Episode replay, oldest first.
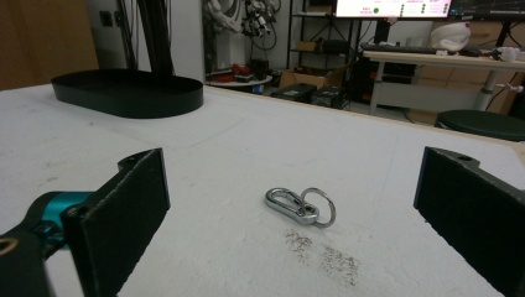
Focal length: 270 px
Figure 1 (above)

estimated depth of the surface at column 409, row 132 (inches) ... 14
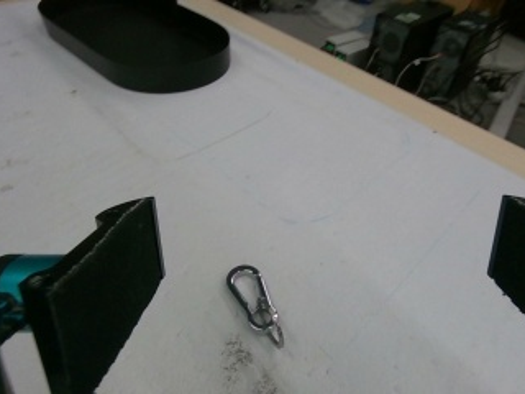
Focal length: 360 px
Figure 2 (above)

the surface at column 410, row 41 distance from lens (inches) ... 56
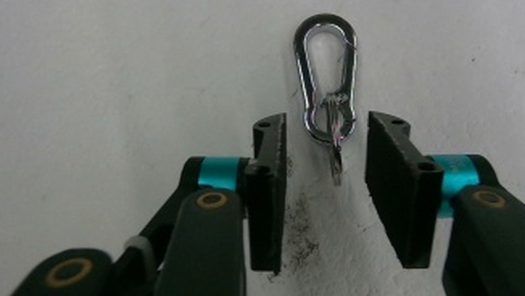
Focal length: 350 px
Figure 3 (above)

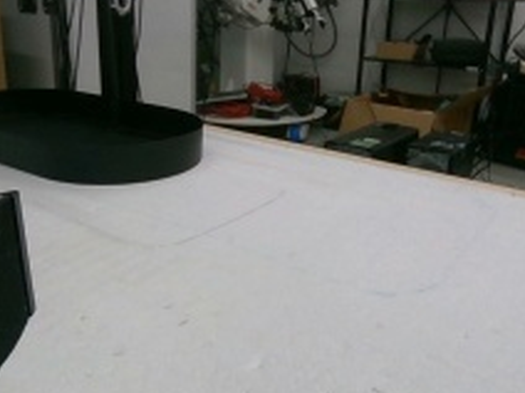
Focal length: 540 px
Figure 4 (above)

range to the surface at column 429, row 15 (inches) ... 123
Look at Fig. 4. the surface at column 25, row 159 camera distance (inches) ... 16
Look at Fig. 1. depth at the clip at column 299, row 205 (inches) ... 8
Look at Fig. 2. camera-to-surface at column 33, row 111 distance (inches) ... 14
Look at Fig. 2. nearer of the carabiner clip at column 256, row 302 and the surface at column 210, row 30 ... carabiner clip at column 256, row 302
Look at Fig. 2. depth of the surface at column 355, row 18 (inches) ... 91
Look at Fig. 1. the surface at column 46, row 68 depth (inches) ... 65
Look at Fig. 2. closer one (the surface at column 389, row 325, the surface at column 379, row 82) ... surface at column 389, row 325
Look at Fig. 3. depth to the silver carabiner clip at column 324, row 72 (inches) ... 5
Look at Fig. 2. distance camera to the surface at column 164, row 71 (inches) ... 15
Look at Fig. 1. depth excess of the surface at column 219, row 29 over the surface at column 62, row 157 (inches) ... 101
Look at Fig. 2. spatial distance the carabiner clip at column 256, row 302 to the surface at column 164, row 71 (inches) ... 10
